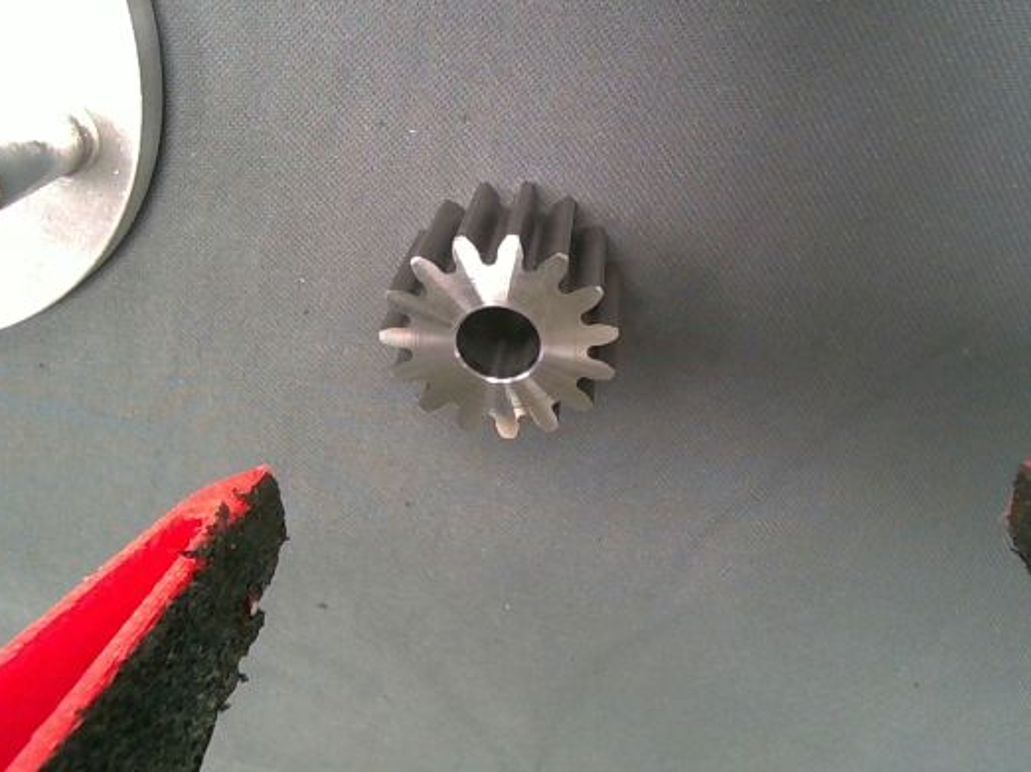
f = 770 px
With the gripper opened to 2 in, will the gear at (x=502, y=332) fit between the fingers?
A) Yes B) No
A) Yes
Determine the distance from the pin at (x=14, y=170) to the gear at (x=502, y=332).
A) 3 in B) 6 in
A) 3 in
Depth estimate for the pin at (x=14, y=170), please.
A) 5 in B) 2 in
A) 5 in
